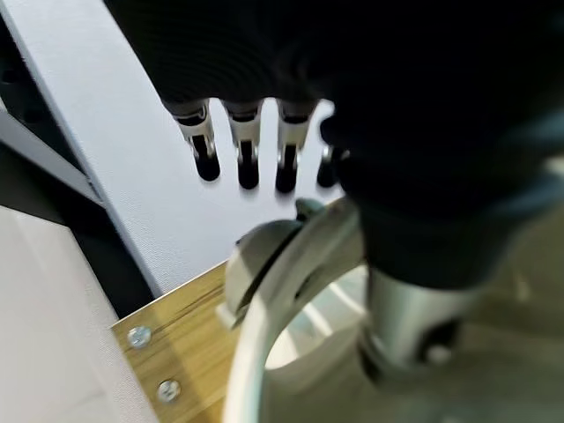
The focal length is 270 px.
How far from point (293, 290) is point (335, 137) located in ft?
0.157

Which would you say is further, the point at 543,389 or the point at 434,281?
the point at 543,389

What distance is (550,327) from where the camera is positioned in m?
0.110

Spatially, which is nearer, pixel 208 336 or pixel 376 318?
pixel 376 318

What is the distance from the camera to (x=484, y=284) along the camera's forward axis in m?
0.065

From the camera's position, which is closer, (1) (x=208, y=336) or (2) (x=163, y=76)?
(2) (x=163, y=76)

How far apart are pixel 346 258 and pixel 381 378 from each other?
4.0cm

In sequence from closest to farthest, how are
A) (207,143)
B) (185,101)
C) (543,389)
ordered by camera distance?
(185,101), (543,389), (207,143)

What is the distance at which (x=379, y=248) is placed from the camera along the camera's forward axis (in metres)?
0.062

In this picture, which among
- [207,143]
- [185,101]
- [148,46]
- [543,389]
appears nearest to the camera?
[148,46]

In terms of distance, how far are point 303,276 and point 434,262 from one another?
0.115 feet

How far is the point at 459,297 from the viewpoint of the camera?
0.066 m

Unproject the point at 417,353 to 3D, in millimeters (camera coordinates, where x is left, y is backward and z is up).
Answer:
(-37, -79, -36)

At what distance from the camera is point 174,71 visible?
6.1cm

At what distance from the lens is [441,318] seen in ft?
0.230

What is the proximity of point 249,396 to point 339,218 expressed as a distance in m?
0.053

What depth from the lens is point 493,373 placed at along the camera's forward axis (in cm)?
8.8

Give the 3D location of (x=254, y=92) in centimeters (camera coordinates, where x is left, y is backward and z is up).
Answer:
(0.8, -6.2, 3.1)

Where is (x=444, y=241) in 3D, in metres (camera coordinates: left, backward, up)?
(-0.031, -0.054, -0.003)

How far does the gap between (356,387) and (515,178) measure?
10.5 centimetres

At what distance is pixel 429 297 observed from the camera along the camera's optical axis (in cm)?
6.5

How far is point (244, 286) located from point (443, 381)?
8.1cm

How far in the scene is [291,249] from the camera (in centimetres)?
7.8
